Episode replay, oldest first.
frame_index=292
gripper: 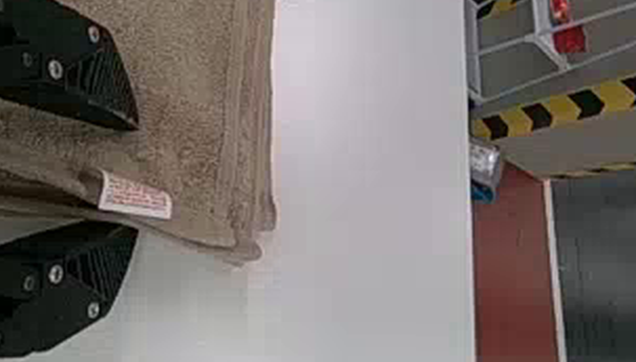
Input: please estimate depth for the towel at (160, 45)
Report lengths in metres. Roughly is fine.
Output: 0.22 m
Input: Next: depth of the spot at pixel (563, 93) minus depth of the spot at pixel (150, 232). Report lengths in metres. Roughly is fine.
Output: 1.72 m
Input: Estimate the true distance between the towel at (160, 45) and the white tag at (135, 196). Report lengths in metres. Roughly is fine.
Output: 0.08 m
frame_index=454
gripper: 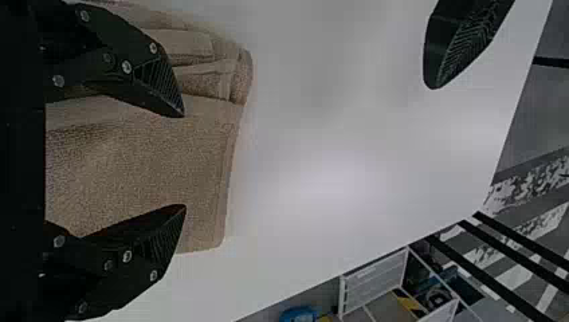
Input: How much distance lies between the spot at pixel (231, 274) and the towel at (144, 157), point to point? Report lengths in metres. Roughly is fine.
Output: 0.20 m
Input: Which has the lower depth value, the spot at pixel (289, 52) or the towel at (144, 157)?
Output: The towel at (144, 157)
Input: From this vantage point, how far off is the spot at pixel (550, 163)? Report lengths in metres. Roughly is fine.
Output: 2.74 m
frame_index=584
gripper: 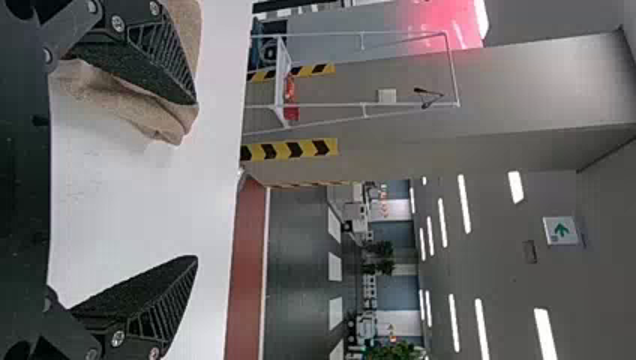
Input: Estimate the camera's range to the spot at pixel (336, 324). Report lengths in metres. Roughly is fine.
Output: 6.83 m
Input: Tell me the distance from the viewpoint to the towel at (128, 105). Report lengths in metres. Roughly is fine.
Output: 0.29 m
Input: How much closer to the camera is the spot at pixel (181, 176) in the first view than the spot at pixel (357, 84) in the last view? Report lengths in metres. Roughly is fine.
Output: 2.14 m
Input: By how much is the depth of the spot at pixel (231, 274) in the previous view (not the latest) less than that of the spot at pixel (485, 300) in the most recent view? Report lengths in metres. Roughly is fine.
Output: 5.00 m
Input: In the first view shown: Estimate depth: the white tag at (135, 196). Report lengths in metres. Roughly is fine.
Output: 0.19 m
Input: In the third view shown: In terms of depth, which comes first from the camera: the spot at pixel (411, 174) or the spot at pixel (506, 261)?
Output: The spot at pixel (411, 174)
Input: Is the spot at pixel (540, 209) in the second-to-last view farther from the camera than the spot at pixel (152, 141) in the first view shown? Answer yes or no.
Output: Yes
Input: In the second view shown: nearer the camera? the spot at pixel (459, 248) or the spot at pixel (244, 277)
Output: The spot at pixel (244, 277)
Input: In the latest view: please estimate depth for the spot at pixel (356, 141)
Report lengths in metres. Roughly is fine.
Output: 2.23 m
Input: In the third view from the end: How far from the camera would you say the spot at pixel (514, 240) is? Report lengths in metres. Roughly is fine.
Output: 2.49 m
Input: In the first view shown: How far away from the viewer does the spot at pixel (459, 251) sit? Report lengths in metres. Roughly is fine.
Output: 0.39 m
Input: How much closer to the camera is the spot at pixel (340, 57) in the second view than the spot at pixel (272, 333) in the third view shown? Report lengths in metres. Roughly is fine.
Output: 2.94 m
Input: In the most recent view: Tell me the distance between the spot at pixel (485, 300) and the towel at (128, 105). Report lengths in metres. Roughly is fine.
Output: 6.19 m
